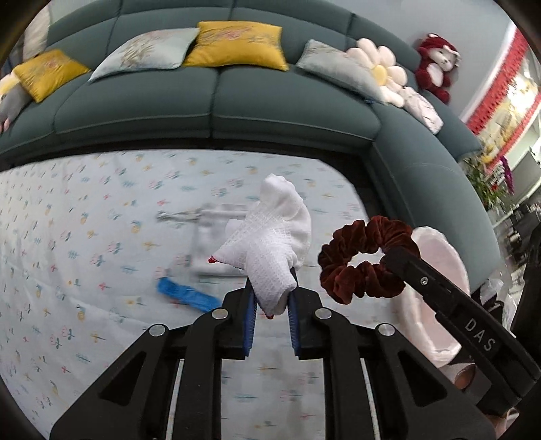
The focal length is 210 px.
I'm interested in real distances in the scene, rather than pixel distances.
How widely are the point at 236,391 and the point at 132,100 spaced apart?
79.6cm

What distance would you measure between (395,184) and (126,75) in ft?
3.65

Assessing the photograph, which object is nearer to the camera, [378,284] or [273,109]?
[378,284]

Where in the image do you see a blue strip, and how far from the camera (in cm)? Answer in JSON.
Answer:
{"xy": [186, 294], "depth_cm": 19.8}

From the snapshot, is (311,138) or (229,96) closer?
(229,96)

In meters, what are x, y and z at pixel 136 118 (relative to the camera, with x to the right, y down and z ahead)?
(-0.455, -0.341, 0.533)

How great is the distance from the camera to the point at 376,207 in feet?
3.26

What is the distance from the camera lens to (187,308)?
0.637ft

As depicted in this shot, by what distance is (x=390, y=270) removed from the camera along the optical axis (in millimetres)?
128

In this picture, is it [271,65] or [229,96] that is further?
[271,65]

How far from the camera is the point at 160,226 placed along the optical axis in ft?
0.77

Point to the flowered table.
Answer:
(85, 237)

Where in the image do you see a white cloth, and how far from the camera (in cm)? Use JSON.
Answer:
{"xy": [274, 243], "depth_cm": 11.0}

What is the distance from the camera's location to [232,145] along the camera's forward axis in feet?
2.62

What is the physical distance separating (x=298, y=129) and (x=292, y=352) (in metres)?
0.71

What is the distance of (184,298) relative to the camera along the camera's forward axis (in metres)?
0.20

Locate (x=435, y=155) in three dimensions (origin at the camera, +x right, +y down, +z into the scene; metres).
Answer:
(0.754, -0.296, 0.701)

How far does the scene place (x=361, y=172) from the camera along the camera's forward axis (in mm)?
1116

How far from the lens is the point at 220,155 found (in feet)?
1.06

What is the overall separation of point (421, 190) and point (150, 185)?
30.00 inches
